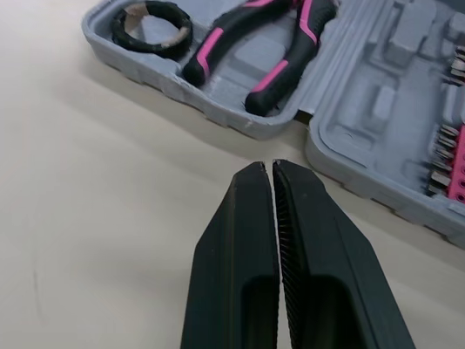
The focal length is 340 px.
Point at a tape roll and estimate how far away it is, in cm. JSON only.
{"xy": [129, 17], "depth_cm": 18.9}
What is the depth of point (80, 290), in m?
0.127
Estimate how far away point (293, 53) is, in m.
0.181
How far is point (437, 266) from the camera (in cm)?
14.5
